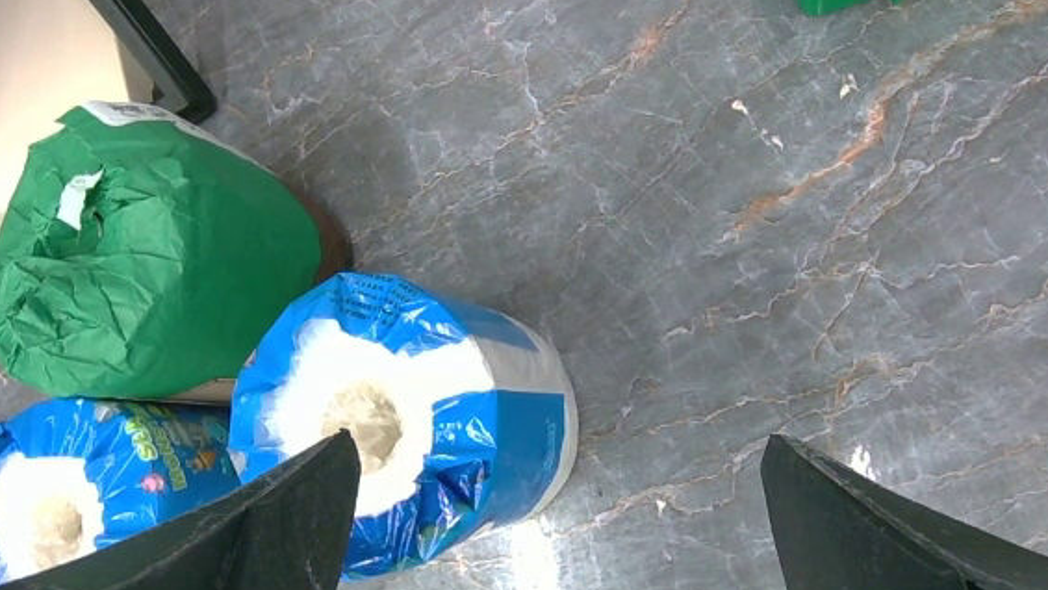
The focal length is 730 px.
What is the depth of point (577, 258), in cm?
35.2
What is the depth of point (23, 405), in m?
0.45
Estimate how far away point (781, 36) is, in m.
0.33
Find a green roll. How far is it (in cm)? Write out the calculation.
Position in the image: (153, 251)
Edge pixels: (82, 394), (211, 137)
Size in the image = sqrt((211 - 82)**2 + (394 - 137)**2) = 288 px
True size ~ 11.8 cm
Depth = focal length * true size / size in the image = 730 * 11.8 / 288 = 29.9 cm
